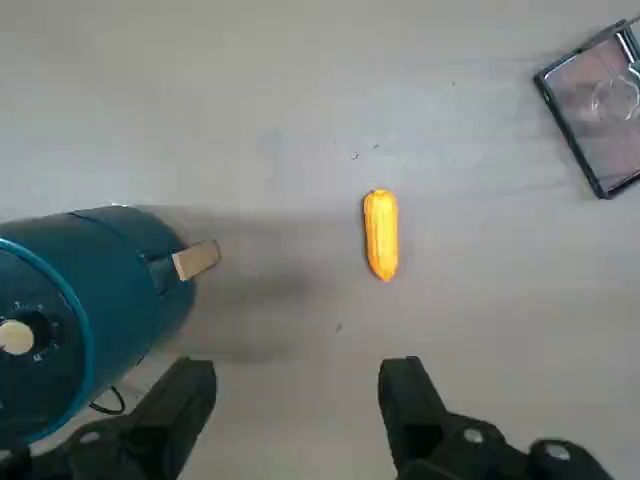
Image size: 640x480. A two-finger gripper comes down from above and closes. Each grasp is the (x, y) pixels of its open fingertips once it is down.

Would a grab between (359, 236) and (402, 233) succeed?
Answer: Yes

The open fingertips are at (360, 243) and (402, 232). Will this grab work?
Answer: Yes

